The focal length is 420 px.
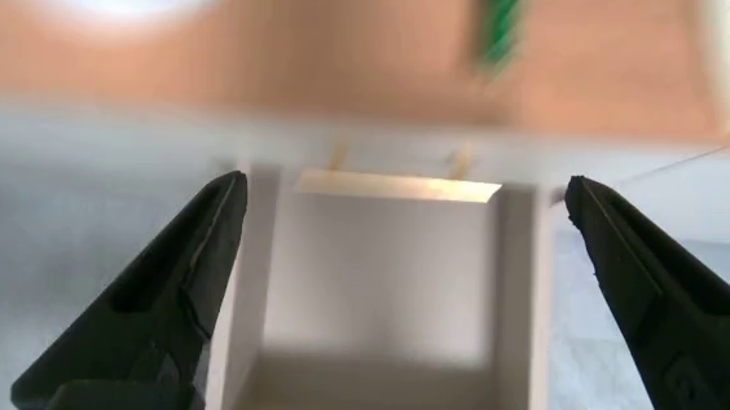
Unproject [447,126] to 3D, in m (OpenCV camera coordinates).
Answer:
(0.040, -0.038, 0.202)

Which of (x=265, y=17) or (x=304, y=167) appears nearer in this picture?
(x=265, y=17)

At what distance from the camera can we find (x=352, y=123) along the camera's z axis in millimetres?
203

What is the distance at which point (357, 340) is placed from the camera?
57.2 cm

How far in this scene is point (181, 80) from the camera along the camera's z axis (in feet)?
0.685

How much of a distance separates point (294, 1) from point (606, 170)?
9.20 inches

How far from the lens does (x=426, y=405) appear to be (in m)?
0.560

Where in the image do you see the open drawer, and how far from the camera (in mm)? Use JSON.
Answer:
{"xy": [394, 287], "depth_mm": 575}

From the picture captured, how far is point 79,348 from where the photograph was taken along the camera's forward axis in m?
0.070

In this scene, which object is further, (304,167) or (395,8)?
(304,167)

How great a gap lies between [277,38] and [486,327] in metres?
0.474

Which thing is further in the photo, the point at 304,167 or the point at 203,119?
the point at 304,167

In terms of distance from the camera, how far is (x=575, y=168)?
293 mm

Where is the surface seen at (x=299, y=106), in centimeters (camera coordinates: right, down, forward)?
(-3.1, -4.8, 20.5)

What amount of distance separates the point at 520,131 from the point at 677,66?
0.085m

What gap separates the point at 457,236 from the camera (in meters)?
0.577

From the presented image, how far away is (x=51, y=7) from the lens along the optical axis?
217mm

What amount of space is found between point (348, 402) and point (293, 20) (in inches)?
19.80
